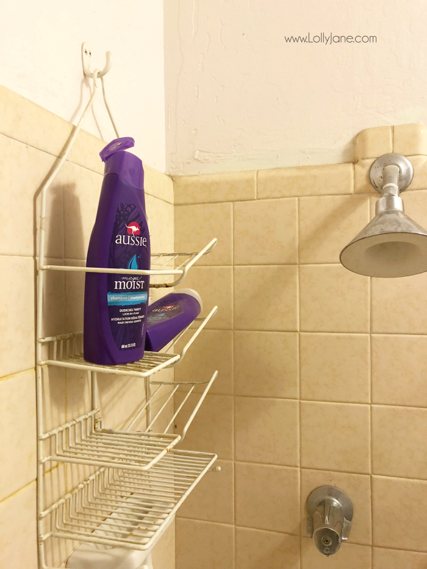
Can you estimate how wide the shampoo bottle flip cap @ (123, 161) actually is?
Options: 3.6 cm | 6.6 cm
3.6 cm
Tell me the actual length of the shampoo bottle flip cap @ (123, 161).
Options: 5.6 cm | 3.6 cm | 8.5 cm | 2.4 cm
5.6 cm
Before I go further, how long is the purple shampoo bottle @ (118, 252)?
Options: 10.6 cm | 21.6 cm
21.6 cm
Can I get the width of the purple shampoo bottle @ (118, 252)?
Options: 5.9 cm | 9.0 cm | 13.7 cm | 3.9 cm
5.9 cm
